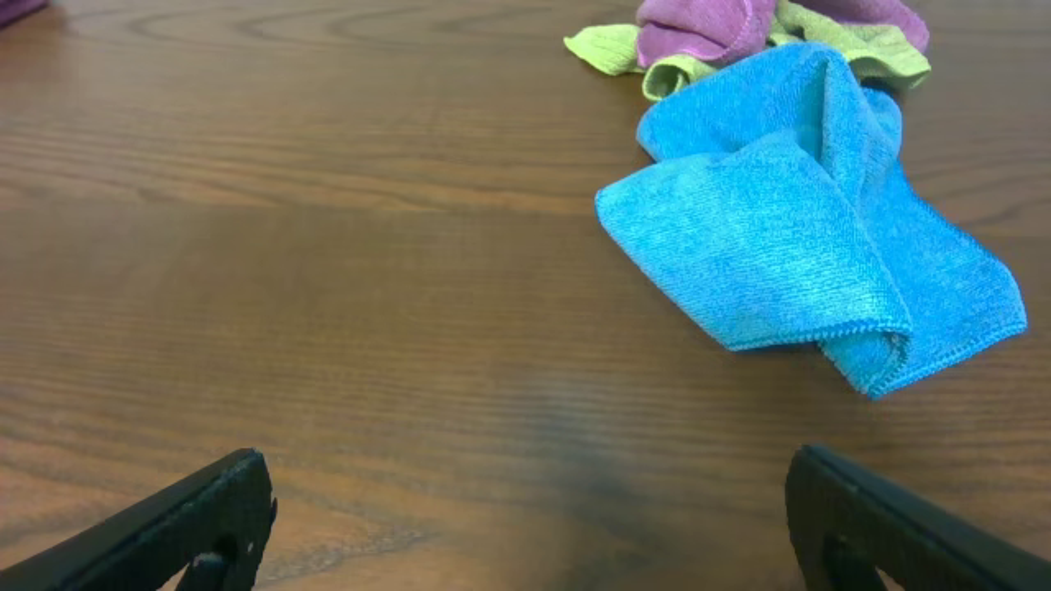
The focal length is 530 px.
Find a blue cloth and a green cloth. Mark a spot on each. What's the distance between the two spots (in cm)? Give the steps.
Blue cloth: pixel (775, 224), depth ≈ 23.3 cm
Green cloth: pixel (874, 46), depth ≈ 35.3 cm
Offset across the image ≈ 18.4 cm
Depth offset = 35.3 - 23.3 = 12.0 cm
Total distance = √(offset across the image² + depth offset²) = √(18.4² + 12.0²) = 22.0 cm
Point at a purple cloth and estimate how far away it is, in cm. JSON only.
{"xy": [710, 30], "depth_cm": 31.4}
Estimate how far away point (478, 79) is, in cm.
41.7
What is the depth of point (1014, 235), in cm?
29.1
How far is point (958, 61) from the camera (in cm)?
40.5
